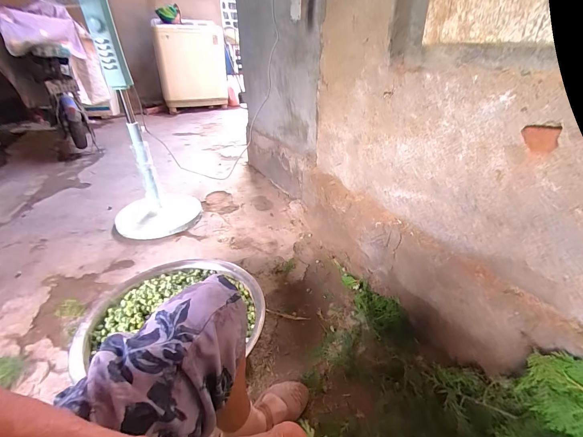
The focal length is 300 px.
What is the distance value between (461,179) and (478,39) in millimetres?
316

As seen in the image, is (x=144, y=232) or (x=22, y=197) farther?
(x=22, y=197)

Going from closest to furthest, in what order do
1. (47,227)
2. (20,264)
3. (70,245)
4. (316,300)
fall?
(316,300) < (20,264) < (70,245) < (47,227)

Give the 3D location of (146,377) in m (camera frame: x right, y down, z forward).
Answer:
(-0.164, 0.180, 0.338)

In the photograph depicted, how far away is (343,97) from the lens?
3.352ft

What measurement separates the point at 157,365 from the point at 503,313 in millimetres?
710

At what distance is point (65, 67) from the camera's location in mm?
1965

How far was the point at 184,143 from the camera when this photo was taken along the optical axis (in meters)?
2.25

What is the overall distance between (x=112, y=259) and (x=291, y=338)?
0.76 m

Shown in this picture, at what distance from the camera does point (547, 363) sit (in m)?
0.56

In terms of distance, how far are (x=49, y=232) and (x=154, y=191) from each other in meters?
0.49

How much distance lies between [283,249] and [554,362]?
85.3 cm

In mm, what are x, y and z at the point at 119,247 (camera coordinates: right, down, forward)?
(-689, 116, 1194)

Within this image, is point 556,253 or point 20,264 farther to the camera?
point 20,264

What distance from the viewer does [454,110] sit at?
70.9 centimetres

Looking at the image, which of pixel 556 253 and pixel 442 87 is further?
pixel 442 87

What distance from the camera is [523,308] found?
2.093 ft

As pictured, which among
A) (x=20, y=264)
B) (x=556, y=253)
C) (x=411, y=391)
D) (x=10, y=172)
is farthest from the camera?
(x=10, y=172)

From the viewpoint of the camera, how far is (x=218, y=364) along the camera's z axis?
0.37 meters

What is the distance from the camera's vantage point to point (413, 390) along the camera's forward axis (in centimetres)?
68.9

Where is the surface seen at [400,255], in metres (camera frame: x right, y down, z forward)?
(0.337, 0.114, 0.924)

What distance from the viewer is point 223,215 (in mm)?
1416

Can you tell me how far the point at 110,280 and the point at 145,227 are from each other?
0.946 ft
